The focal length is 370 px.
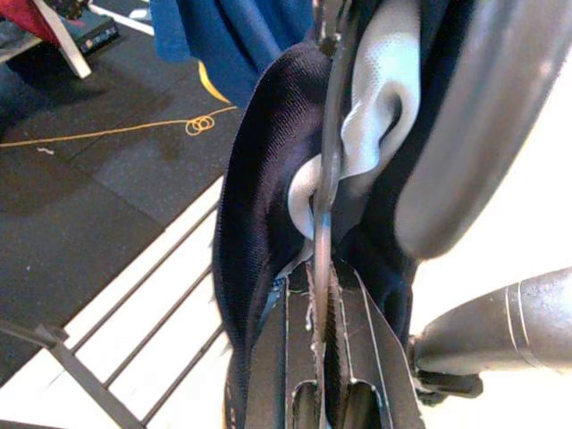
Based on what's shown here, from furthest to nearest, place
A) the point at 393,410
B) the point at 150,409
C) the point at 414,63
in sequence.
the point at 150,409 > the point at 414,63 > the point at 393,410

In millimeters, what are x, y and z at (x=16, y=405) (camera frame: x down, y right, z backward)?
(380, -544, -721)

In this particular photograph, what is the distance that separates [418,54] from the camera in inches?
3.37

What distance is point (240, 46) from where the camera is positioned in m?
0.487

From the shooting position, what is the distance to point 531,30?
5.5 cm

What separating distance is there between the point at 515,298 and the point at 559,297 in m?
0.043

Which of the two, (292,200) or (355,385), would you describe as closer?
(355,385)

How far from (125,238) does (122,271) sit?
0.086 m

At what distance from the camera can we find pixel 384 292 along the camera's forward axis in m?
0.117

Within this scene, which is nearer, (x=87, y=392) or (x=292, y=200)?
(x=292, y=200)

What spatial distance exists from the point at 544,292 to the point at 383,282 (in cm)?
30.2

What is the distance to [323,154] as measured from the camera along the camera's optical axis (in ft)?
0.289

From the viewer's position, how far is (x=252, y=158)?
0.099 m

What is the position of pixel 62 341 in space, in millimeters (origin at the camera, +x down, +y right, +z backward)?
(274, -488, -773)

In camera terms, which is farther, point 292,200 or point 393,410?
point 292,200

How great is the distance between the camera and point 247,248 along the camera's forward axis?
0.336ft

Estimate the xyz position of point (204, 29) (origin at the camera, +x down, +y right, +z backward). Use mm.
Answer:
(-244, -110, -469)

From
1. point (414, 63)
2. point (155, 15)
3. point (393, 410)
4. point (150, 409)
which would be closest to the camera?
point (393, 410)

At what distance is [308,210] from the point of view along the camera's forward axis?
0.098 metres

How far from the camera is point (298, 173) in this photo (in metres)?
0.096

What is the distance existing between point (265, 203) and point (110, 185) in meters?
0.973

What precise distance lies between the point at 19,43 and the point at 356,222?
137.1cm

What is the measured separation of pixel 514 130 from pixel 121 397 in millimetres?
852
